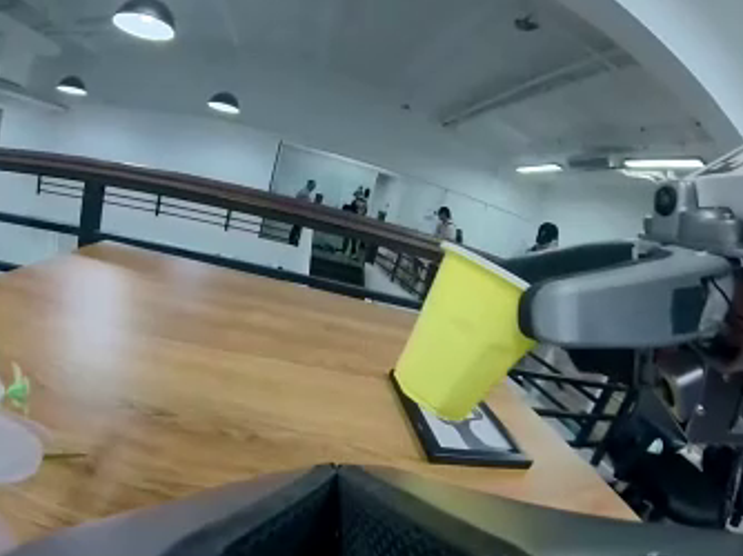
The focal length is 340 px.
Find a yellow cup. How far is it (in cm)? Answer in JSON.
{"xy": [463, 330], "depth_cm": 14.7}
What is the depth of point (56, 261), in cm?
60.5
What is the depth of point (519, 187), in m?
5.47
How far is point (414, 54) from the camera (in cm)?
365.3
